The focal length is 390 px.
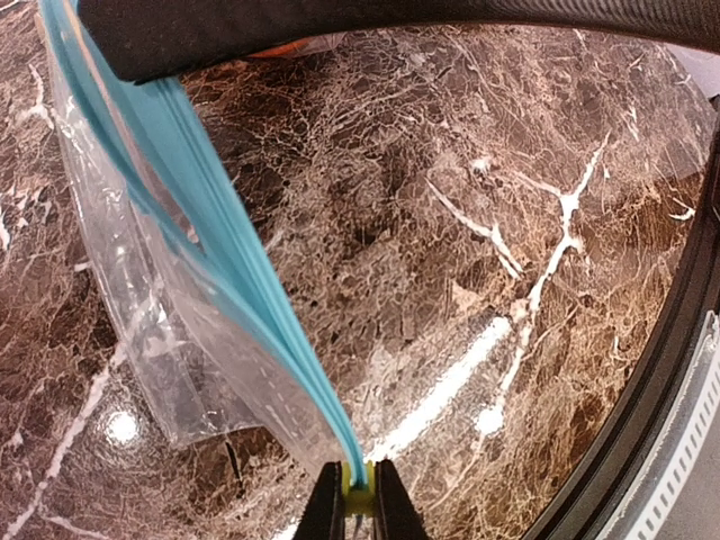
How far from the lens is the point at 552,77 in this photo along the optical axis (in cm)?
24.4

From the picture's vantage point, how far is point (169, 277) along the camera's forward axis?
0.519 feet

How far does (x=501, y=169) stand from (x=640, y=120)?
7.83 inches

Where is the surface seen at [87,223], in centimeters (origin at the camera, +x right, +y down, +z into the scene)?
(-12.6, -2.3, 15.5)

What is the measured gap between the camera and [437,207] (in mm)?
194

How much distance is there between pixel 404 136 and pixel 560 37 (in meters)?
0.216

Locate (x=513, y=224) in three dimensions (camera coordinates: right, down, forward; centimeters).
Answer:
(9.1, -2.6, 20.2)

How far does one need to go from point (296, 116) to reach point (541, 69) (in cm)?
19.7

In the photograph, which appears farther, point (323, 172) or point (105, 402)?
point (323, 172)

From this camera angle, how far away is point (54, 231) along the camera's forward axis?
0.497 ft

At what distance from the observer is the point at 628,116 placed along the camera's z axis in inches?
10.18

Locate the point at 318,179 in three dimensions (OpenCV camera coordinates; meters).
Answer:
(-0.015, -0.045, 0.184)

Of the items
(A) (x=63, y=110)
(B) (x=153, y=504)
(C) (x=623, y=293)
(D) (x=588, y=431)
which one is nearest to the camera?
(B) (x=153, y=504)

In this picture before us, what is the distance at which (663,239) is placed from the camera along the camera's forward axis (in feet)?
0.765

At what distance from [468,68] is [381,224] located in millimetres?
135

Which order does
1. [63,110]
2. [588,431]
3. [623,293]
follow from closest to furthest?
[63,110] → [588,431] → [623,293]

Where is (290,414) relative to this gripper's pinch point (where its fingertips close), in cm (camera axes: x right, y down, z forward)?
(-2.8, 0.7, 6.4)

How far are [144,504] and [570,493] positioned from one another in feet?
0.739

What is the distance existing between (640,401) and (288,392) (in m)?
0.226

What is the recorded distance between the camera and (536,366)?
18.6 cm

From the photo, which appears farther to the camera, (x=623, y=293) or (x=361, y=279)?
(x=623, y=293)

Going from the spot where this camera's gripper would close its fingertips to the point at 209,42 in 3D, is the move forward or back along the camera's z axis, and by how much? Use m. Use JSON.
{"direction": "back", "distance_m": 0.057}

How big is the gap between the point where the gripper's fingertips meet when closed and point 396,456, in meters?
0.078

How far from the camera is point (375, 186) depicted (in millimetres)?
189

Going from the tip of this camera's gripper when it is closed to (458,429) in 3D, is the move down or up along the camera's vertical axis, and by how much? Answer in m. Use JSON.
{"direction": "down", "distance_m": 0.022}

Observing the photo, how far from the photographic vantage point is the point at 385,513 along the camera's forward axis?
2.60 inches
